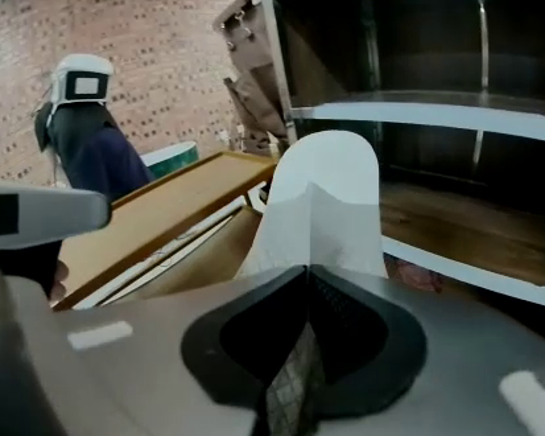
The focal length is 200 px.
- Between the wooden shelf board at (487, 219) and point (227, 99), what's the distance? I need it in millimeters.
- 2508 millimetres
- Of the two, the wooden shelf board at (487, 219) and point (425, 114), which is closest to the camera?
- Point (425, 114)
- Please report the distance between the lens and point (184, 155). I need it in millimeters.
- 1480 millimetres
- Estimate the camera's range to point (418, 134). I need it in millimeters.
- 515 millimetres
